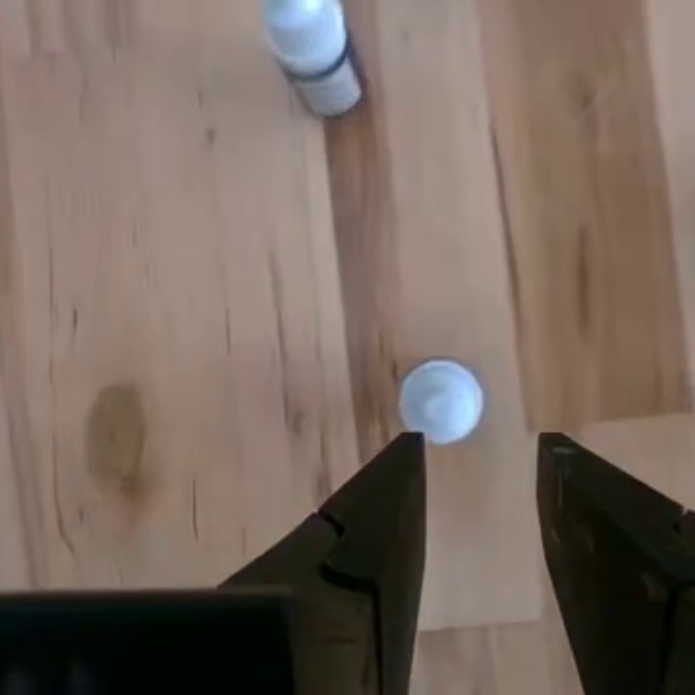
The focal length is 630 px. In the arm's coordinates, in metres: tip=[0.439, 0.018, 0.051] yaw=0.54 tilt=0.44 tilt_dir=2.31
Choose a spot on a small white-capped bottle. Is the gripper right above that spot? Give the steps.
Small white-capped bottle: pixel (441, 402)
Spot straight below the gripper: (487, 438)
Offset right in the image ≈ -0.010 m
Offset up in the image ≈ 0.009 m
Image right, in the arm's axes = (cos(yaw), sin(yaw)) = (cos(0.54), sin(0.54)) = (0.858, 0.514)
Image up, in the arm's axes = (-sin(yaw), cos(yaw)) = (-0.514, 0.858)
Move = offset right × image right + offset up × image up = -0.010 × (0.858, 0.514) + 0.009 × (-0.514, 0.858) = (-0.013, 0.003) m
Goal = tip + move = (0.439, 0.018) + (-0.013, 0.003) = (0.426, 0.021) m
Distance to move = √((-0.013)² + 0.003²) = 0.013 m
Lined up (within 0.02 m)? 0.013 < 0.02, so yes
